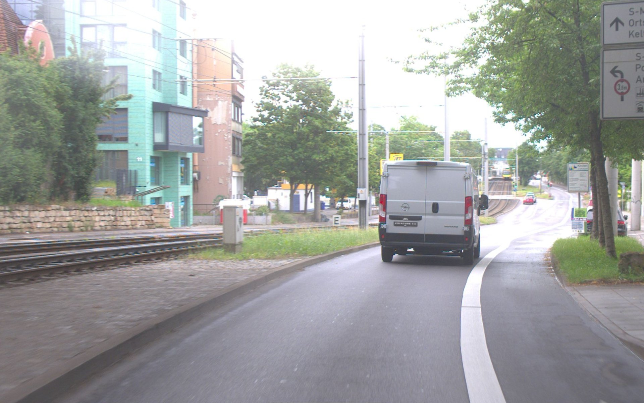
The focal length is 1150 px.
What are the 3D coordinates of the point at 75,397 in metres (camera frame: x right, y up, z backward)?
(-1.71, -1.39, -8.02)

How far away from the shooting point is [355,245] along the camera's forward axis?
1149 inches

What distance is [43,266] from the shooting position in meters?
22.4

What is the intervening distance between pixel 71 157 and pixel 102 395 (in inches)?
2040

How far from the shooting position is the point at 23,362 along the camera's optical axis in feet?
29.1

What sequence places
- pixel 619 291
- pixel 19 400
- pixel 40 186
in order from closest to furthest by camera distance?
pixel 19 400 → pixel 619 291 → pixel 40 186

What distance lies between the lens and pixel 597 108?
23913 mm

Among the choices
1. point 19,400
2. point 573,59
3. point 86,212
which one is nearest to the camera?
point 19,400

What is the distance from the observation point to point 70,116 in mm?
56272

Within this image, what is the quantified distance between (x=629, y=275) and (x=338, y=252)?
8.45m

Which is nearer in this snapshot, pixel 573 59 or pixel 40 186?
pixel 573 59

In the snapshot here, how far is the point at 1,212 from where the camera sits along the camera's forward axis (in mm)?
49316

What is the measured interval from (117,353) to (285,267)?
10275 millimetres

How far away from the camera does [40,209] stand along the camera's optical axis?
174 ft

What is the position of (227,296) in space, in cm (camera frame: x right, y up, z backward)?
(-117, -124, -1461)

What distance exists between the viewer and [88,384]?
28.0 ft

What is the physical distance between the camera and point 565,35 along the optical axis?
23.4 metres

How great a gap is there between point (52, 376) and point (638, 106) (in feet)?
47.4

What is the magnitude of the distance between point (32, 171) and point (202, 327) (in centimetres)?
4251

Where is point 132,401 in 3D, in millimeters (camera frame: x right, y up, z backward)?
(-1292, -1400, -7950)

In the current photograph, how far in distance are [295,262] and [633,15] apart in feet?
24.8

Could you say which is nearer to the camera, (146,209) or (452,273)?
(452,273)

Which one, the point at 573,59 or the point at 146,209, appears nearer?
the point at 573,59
